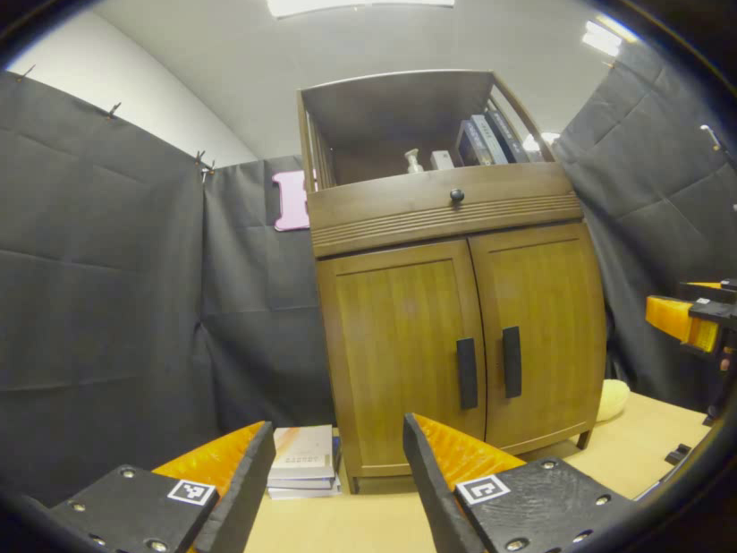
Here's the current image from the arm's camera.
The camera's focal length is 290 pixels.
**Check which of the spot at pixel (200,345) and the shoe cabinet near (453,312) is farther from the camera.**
The spot at pixel (200,345)

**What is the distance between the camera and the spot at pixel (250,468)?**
8.9 centimeters

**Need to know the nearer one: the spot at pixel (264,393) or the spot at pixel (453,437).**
The spot at pixel (453,437)

